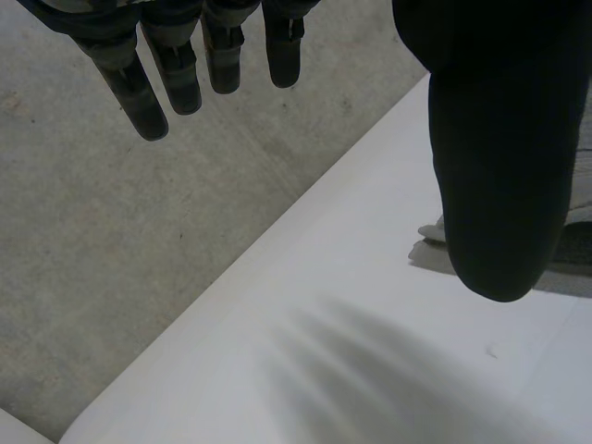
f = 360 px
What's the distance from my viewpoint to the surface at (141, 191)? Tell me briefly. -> In camera coordinates, the surface at (141, 191) has a depth of 23.8 inches.
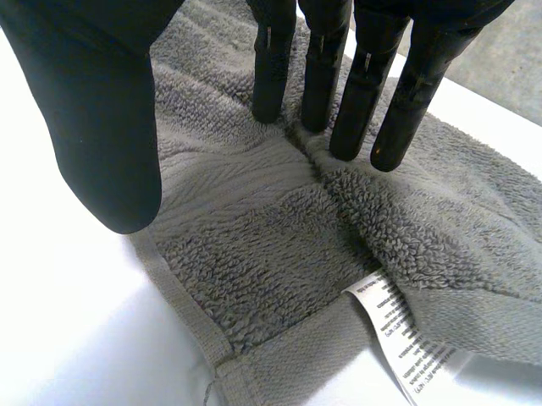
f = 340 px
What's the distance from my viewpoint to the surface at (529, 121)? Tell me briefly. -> In camera coordinates, the surface at (529, 121) has a depth of 22.8 inches.
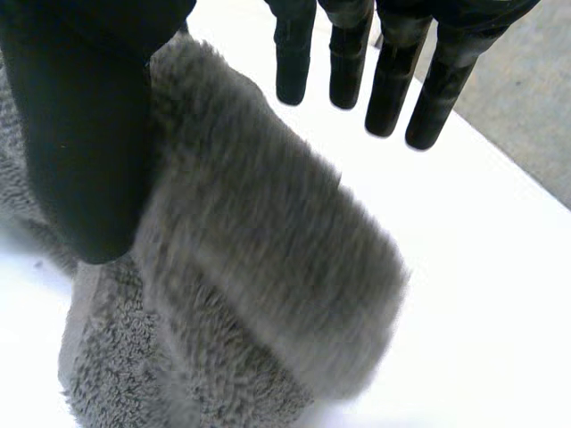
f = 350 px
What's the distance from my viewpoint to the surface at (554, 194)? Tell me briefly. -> In camera coordinates, the surface at (554, 194) has a depth of 22.1 inches.
